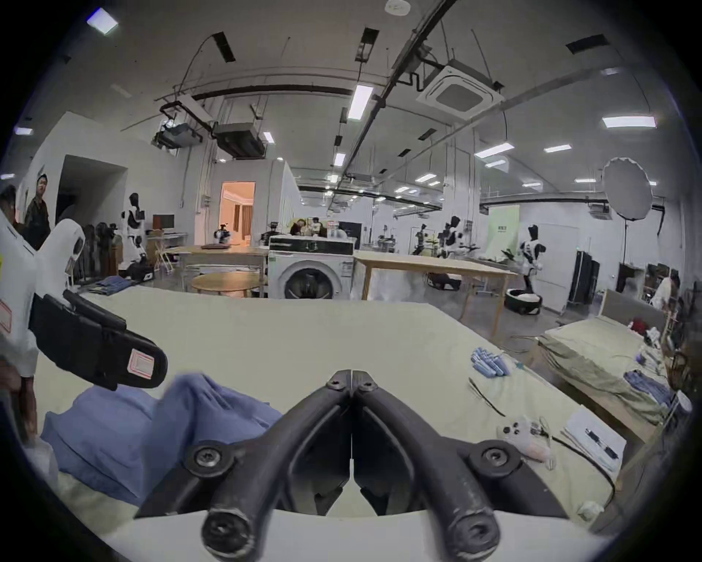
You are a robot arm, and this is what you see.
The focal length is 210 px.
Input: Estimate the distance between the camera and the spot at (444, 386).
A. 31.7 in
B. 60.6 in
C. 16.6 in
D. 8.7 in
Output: C.
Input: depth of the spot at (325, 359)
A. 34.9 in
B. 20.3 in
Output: B.
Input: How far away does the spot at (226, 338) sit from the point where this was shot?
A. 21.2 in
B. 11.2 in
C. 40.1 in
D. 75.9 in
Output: A.
